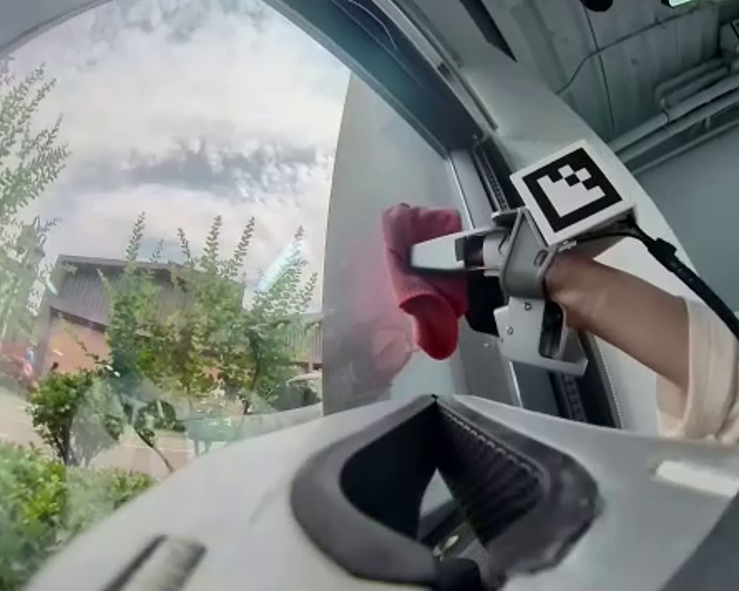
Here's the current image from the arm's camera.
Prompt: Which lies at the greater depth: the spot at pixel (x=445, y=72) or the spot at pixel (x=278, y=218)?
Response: spot at pixel (x=278, y=218)

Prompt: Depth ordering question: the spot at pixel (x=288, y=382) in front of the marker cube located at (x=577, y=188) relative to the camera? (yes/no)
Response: no

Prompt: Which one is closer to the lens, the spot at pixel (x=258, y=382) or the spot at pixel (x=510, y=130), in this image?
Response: spot at pixel (x=510, y=130)

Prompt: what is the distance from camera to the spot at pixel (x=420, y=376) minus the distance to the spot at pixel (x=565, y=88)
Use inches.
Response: -16.3

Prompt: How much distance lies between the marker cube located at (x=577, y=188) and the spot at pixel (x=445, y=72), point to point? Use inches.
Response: 21.9

